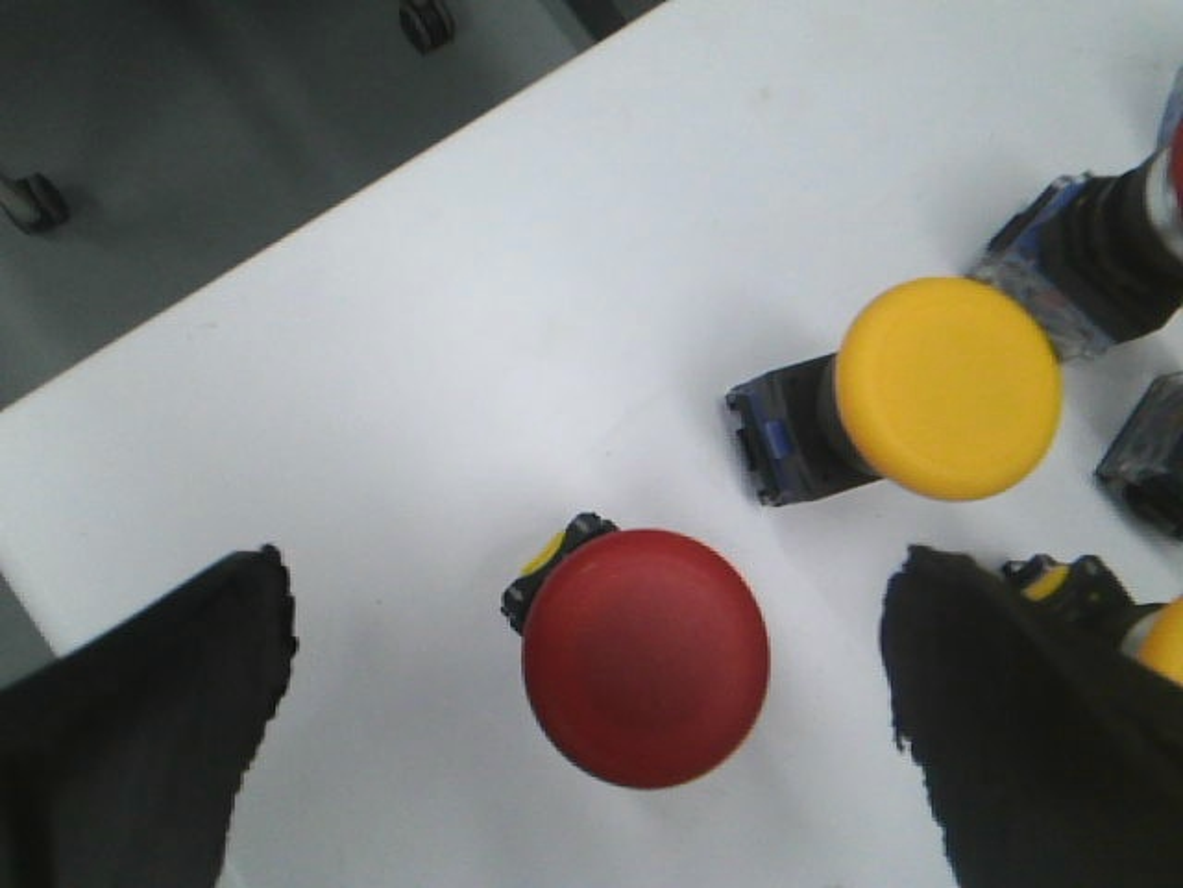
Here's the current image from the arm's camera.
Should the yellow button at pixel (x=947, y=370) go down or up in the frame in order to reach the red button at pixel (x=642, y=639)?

Down.

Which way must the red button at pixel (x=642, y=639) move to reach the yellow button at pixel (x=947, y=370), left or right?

Right.

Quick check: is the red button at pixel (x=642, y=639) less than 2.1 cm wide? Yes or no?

No.

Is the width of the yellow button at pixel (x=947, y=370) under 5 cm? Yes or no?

Yes.

